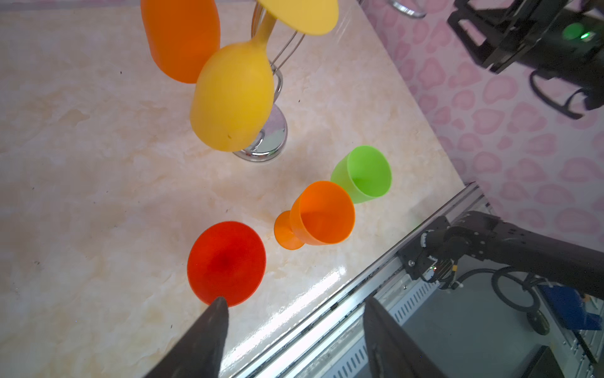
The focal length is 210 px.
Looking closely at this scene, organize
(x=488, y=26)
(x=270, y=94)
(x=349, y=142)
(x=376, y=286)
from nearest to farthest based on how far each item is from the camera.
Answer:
(x=270, y=94) < (x=488, y=26) < (x=376, y=286) < (x=349, y=142)

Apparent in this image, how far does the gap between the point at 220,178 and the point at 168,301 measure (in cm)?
21.1

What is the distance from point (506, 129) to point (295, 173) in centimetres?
60.3

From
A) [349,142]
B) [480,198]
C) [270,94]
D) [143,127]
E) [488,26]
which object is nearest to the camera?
[270,94]

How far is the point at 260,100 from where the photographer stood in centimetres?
19.9

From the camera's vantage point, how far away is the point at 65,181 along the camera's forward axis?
0.337 m

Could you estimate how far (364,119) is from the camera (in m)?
0.589

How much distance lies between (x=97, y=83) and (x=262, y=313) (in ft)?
1.636

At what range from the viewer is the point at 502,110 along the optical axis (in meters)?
0.574

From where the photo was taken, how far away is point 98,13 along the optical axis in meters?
0.429

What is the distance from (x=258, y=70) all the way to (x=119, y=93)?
1.237 ft

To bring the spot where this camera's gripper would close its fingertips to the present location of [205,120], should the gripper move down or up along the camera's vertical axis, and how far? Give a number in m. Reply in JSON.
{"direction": "up", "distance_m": 0.116}

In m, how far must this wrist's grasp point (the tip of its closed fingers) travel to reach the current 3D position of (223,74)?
0.177

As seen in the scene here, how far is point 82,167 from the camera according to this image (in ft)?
1.148

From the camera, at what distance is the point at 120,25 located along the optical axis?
0.437 m

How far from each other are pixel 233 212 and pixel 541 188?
793mm

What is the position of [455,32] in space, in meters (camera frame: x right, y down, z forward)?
(0.240, -0.216, 0.312)

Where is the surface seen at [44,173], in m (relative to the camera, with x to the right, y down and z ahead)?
(-0.392, -0.024, 0.332)

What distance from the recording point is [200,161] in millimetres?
414

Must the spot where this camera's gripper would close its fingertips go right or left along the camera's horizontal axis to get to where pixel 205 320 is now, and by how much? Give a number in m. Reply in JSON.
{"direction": "left", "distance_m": 0.032}

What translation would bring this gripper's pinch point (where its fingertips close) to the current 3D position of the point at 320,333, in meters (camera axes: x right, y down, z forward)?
(0.051, 0.203, 0.305)

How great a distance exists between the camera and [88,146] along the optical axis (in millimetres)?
360

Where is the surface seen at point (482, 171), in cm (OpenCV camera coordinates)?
(58.6, -5.1, 65.5)

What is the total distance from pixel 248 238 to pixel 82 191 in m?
0.302

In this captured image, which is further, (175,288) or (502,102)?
(502,102)

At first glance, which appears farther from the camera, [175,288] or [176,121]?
[176,121]

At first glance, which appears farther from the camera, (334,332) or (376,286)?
(376,286)
